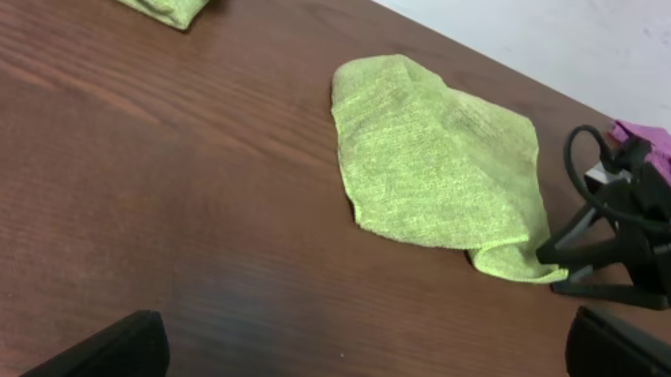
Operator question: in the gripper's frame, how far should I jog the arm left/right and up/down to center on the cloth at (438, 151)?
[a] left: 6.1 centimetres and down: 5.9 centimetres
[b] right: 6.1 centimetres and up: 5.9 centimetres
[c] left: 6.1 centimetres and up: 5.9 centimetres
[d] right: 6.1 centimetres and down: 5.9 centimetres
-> [d] right: 6.1 centimetres and down: 5.9 centimetres
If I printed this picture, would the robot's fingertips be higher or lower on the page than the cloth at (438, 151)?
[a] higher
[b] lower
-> [b] lower
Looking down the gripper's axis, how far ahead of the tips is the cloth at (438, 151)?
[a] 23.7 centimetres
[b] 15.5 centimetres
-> [a] 23.7 centimetres
